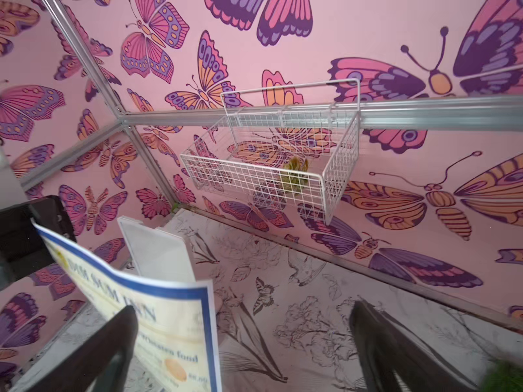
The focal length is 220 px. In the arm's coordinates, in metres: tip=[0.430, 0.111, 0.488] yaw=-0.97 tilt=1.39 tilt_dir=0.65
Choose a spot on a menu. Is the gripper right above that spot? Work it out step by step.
Menu: pixel (175, 308)
Where the gripper would land: below the picture
Gap right in the picture ≈ -0.046 m
Gap up in the picture ≈ 0.017 m
Picture right, in the arm's axes = (cos(yaw), sin(yaw)) = (cos(-0.97), sin(-0.97)) = (0.565, -0.825)
Picture up, in the arm's axes = (-sin(yaw), cos(yaw)) = (0.825, 0.565)
Move = gap right × picture right + gap up × picture up = -0.046 × (0.565, -0.825) + 0.017 × (0.825, 0.565) = (-0.012, 0.048) m
Target = tip + move = (0.430, 0.111) + (-0.012, 0.048) = (0.418, 0.159) m
Distance to move = √((-0.012)² + 0.048²) = 0.049 m
Lined up (within 0.02 m)? 0.049 ≥ 0.02, so no
